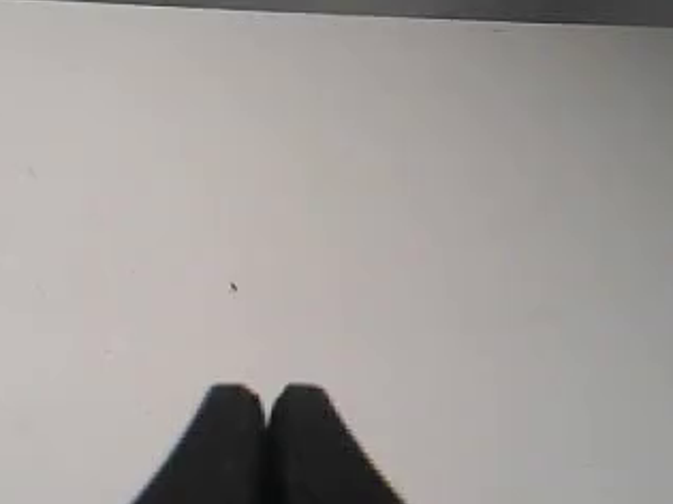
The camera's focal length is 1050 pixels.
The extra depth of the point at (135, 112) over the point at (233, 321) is 12.1 cm.
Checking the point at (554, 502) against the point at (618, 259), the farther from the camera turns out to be the point at (618, 259).
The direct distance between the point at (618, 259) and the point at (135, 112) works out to 24.2 cm.
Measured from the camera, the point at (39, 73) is 55.0 cm away.
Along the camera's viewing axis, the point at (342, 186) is 48.9 cm out.
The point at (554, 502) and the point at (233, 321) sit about 13.4 cm from each other.
